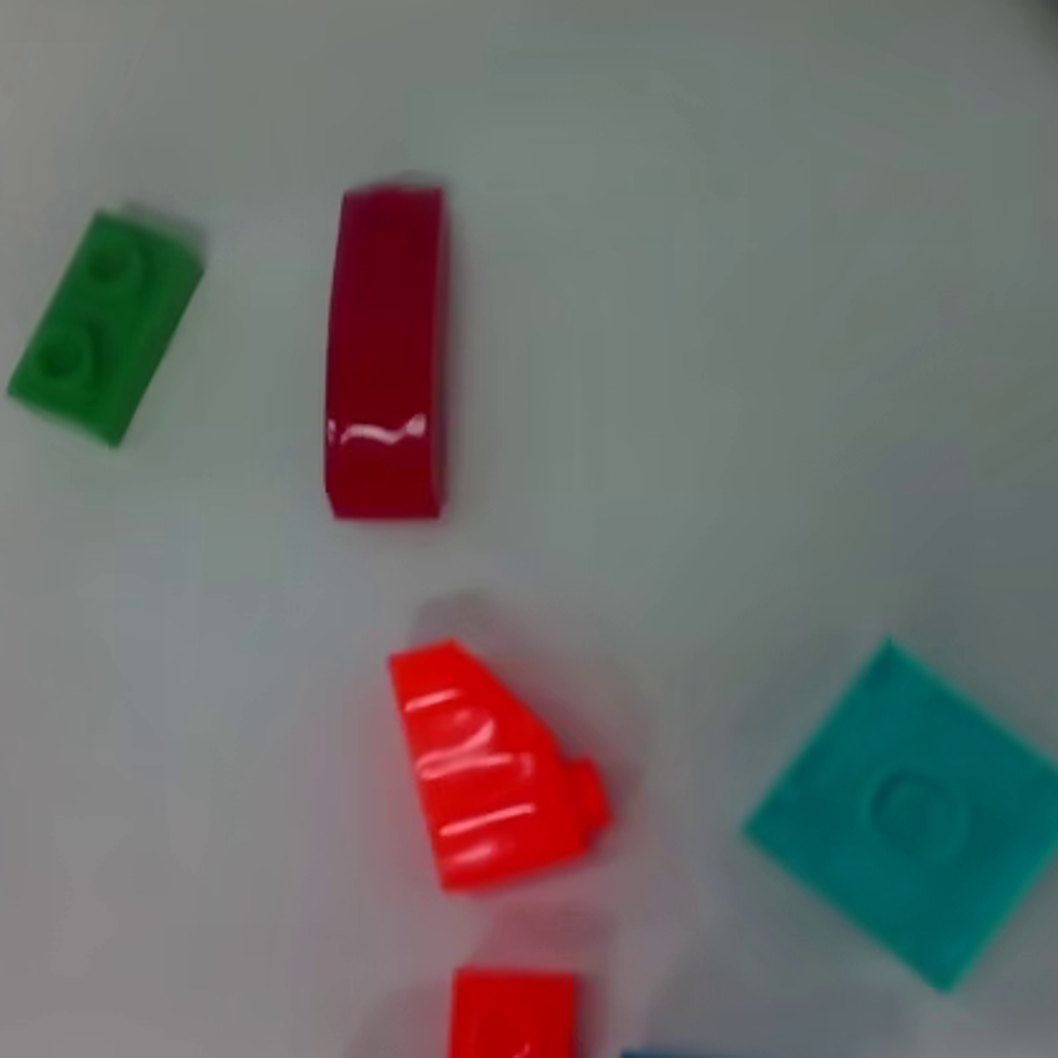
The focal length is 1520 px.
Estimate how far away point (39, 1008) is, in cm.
21.0
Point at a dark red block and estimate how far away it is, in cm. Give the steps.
Location: (390, 352)
Edges: (384, 519), (389, 183)
Size in the image = sqrt((389 - 384)**2 + (519 - 183)**2) = 336 px
Actual size ~ 5.0 cm
Depth = focal length * actual size / size in the image = 1520 * 5.0 / 336 = 22.6 cm
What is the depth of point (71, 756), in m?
0.219
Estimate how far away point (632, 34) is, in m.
0.239
